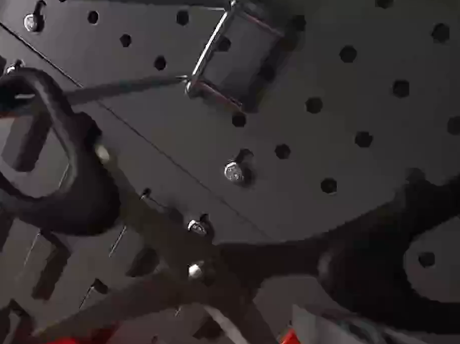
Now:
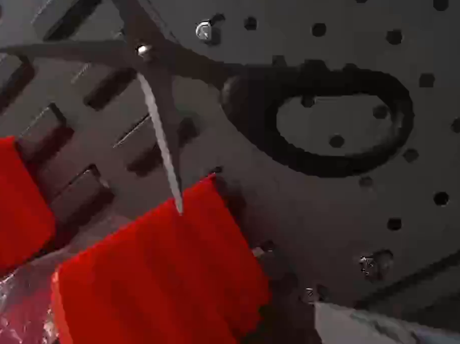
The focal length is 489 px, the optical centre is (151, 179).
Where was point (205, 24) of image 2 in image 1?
[231, 165]
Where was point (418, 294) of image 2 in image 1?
out of view
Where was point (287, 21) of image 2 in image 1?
[324, 138]
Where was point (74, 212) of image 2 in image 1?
out of view
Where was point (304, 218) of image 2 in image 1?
out of view
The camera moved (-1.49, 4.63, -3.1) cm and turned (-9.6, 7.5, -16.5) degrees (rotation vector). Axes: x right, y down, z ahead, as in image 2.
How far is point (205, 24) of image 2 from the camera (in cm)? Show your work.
Same point in image 1: (231, 165)
Lens distortion: small
Without the rotation = (231, 165) rotated by (9.6, -7.5, 16.5) degrees = (180, 98)
Shift in y = 98 - 24 = 74 px
Pixels from centre = 98 - 179 = -81 px
Depth = (focal length × move down - pixels from centre × move ahead) / shift = (489 × 4.63 - (-81) × (-3.1)) / 74 = (2264.07 - 251.1) / 74 = 2012.97 / 74 = 27.2 cm
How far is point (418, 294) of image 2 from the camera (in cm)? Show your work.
Same point in image 1: out of view, so can't triangulate
Depth ≈ 23.9 cm
